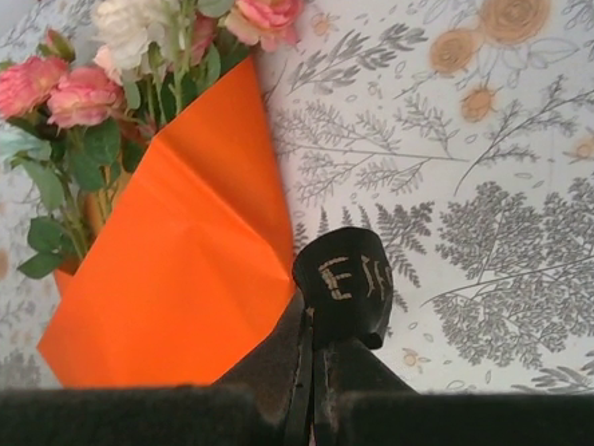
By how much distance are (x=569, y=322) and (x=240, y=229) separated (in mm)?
214

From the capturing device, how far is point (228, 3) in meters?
0.36

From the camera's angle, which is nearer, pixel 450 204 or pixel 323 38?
pixel 450 204

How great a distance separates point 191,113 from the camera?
1.217 feet

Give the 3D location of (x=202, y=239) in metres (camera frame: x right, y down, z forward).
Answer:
(-0.068, 0.012, 0.383)

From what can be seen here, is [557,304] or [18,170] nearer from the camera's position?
[557,304]

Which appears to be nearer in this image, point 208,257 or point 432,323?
point 432,323

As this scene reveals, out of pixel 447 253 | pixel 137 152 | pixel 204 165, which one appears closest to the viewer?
pixel 447 253

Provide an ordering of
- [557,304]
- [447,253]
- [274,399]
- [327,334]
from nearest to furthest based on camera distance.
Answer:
1. [274,399]
2. [327,334]
3. [557,304]
4. [447,253]

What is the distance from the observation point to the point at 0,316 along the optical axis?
637mm

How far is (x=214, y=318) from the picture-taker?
38.3 centimetres

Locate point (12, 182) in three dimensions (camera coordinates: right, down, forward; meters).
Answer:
(-0.336, -0.047, 0.636)

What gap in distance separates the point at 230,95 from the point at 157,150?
0.07 meters

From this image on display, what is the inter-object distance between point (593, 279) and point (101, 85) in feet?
1.30

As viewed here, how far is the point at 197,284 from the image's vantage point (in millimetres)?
391

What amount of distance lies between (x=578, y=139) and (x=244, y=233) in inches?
8.50

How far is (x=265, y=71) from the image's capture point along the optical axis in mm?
413

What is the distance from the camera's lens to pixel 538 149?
0.954 feet

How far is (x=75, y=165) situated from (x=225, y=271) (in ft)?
0.61

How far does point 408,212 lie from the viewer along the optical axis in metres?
0.34

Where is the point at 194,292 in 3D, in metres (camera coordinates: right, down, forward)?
(-0.076, 0.052, 0.393)

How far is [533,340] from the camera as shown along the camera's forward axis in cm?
28.5

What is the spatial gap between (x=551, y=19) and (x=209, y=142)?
229mm
